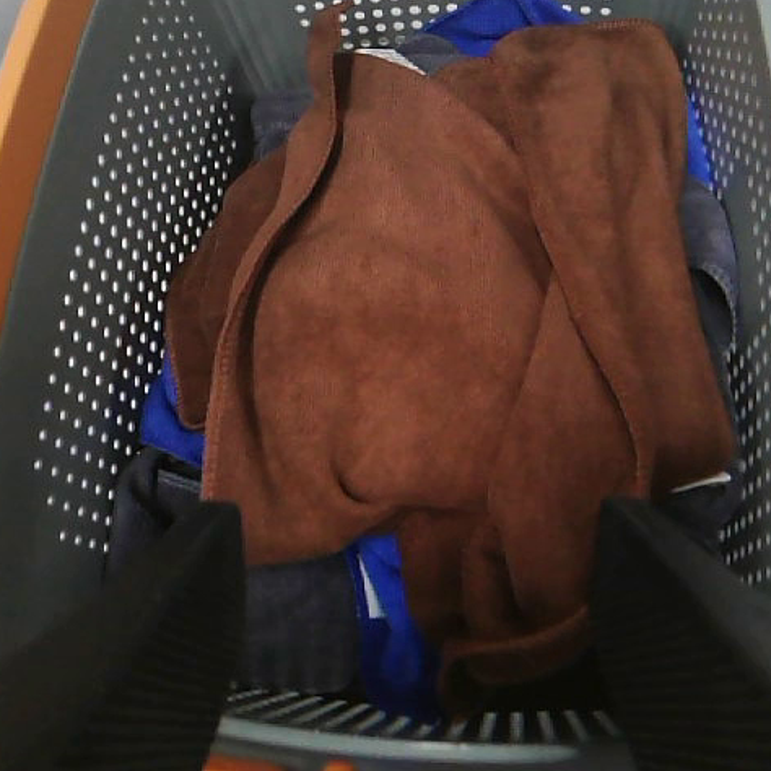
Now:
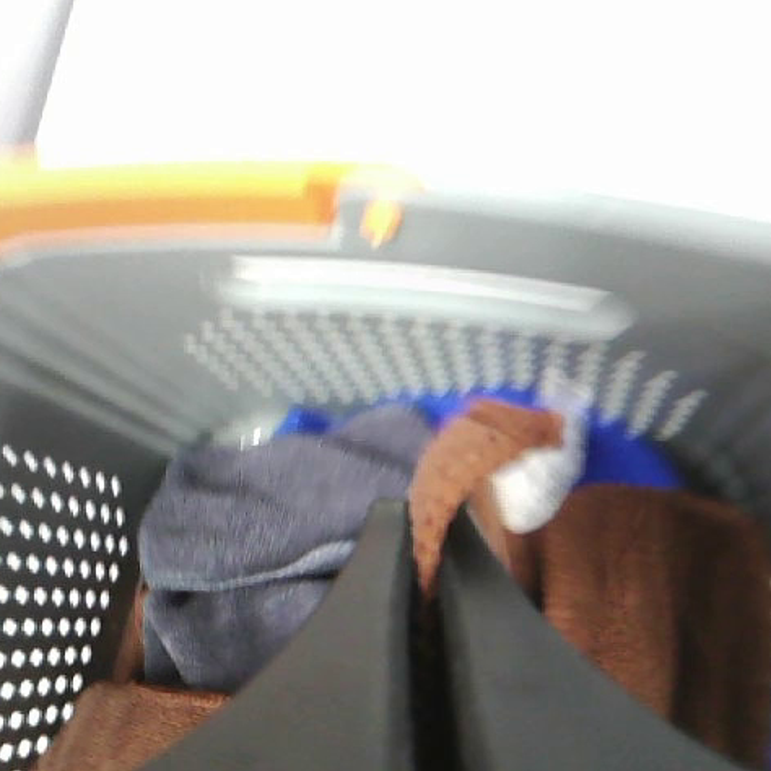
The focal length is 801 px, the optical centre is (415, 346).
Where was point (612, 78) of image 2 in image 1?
out of view
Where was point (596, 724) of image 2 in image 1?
on the gripper
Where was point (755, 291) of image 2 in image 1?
out of view
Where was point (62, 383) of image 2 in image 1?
out of view
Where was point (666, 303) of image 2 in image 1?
out of view
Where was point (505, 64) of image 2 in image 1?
out of view
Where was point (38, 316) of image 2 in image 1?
out of view
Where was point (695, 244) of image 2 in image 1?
out of view
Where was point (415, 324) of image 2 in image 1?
out of view
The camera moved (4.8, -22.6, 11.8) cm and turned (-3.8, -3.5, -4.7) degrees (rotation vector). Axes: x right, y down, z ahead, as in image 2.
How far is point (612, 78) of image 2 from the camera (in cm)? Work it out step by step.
In image 1: out of view, so can't triangulate
Estimated depth ≈ 38.0 cm
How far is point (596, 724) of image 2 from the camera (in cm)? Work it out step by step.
In image 1: it moves with the camera, so can't triangulate
Estimated depth ≈ 6.5 cm
